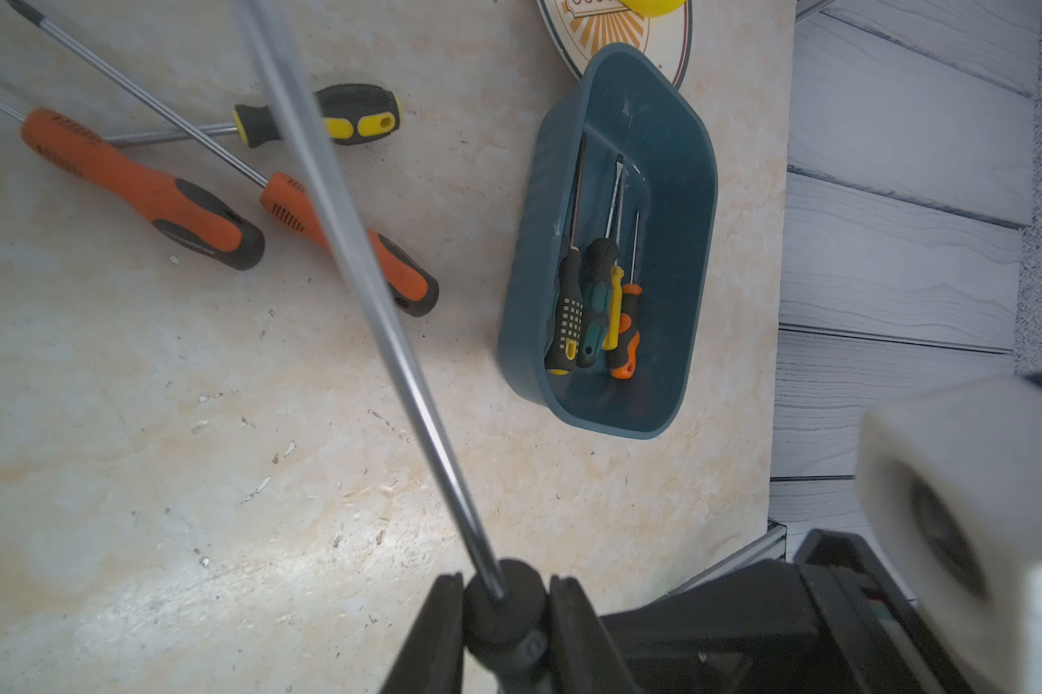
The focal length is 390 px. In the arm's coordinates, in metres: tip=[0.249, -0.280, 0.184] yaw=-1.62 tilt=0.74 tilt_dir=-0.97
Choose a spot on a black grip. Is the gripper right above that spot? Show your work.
Black grip: at (509, 615)
Going straight down, the gripper lands at: (324, 442)
Offset right in the image ≈ -0.008 m (measured in the arm's xy plane; from this camera angle, the point appears right of the landing spot)
Offset up in the image ≈ 0.005 m (measured in the arm's xy plane; from this camera angle, the point appears below the landing spot)
Image right, in the arm's axes = (cos(yaw), sin(yaw)) = (cos(-1.62), sin(-1.62)) = (-0.049, -0.999)
Image up, in the arm's axes = (-sin(yaw), cos(yaw)) = (0.999, -0.049)
Move = offset right * image right + offset up * image up = -0.008 * (-0.049, -0.999) + 0.005 * (0.999, -0.049) = (0.005, 0.008) m
Target = tip + move = (0.249, -0.280) + (0.005, 0.008) = (0.254, -0.272) m
Distance to move = sqrt(0.005^2 + 0.008^2) = 0.009 m
Lined up (within 0.02 m)? 0.009 < 0.02, so yes
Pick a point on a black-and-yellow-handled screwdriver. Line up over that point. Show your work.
Black-and-yellow-handled screwdriver: at (339, 112)
Going straight down, the gripper lands at: (324, 442)
Offset right in the image ≈ 0.004 m
Offset up in the image ≈ 0.166 m
Image right, in the arm's axes = (cos(yaw), sin(yaw)) = (cos(-1.62), sin(-1.62)) = (-0.049, -0.999)
Image up, in the arm's axes = (-sin(yaw), cos(yaw)) = (0.999, -0.049)
Move = offset right * image right + offset up * image up = 0.004 * (-0.049, -0.999) + 0.166 * (0.999, -0.049) = (0.166, -0.012) m
Target = tip + move = (0.249, -0.280) + (0.166, -0.012) = (0.415, -0.292) m
Distance to move = sqrt(0.166^2 + (-0.012)^2) = 0.166 m
Lined up already (within 0.02 m)? 0.166 >= 0.02, so no
